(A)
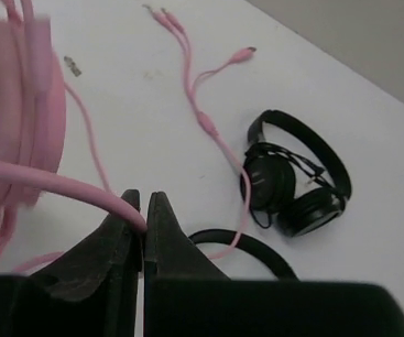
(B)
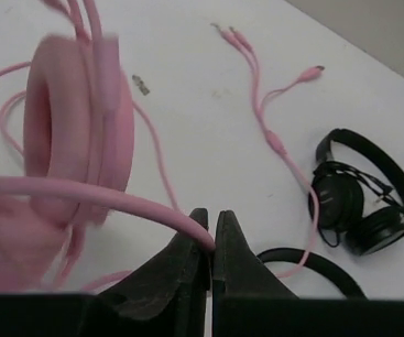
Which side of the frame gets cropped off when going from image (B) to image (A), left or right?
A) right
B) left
B) left
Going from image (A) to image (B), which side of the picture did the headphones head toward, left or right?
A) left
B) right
B) right
